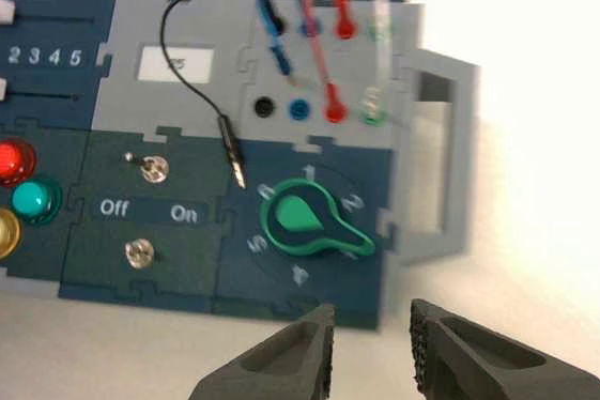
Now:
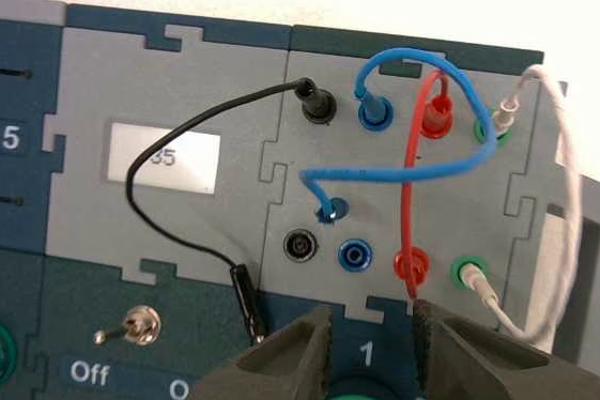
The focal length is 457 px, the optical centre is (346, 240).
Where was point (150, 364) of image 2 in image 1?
[158, 197]
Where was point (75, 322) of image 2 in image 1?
[106, 173]
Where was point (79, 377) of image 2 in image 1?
[106, 211]
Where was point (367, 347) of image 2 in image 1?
[307, 168]
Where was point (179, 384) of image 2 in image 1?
[178, 208]
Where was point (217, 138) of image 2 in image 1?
[212, 50]
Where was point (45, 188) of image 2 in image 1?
[95, 88]
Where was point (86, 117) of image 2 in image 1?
[126, 43]
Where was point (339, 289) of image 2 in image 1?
[289, 133]
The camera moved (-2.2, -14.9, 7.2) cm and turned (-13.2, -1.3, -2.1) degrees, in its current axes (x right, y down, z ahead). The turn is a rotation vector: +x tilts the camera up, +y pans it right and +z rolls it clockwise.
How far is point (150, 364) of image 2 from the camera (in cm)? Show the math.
Same point in image 1: (158, 197)
Lens distortion: small
With the camera's turn undone = (158, 197) rotated by (13.2, 1.3, 2.1) degrees = (164, 80)
Disparity in y = 80 − 364 = -284 px
Pixels from centre = 80 − 240 = -160 px
Depth = (focal length × move down − pixels from centre × move ahead) / disparity = (457 × (-14.9) − (-160) × 7.2) / (-284) = (-6809.3 − (-1152)) / (-284) = -5657.3 / (-284) = 19.9 cm
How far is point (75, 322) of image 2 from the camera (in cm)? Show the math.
Same point in image 1: (106, 173)
Lens distortion: small
With the camera's turn undone = (106, 173) rotated by (13.2, 1.3, 2.1) degrees = (109, 52)
Disparity in y = 52 − 322 = -270 px
Pixels from centre = 52 − 240 = -188 px
Depth = (focal length × move down − pixels from centre × move ahead) / disparity = (457 × (-14.9) − (-188) × 7.2) / (-270) = (-6809.3 − (-1353.6)) / (-270) = -5455.7 / (-270) = 20.2 cm
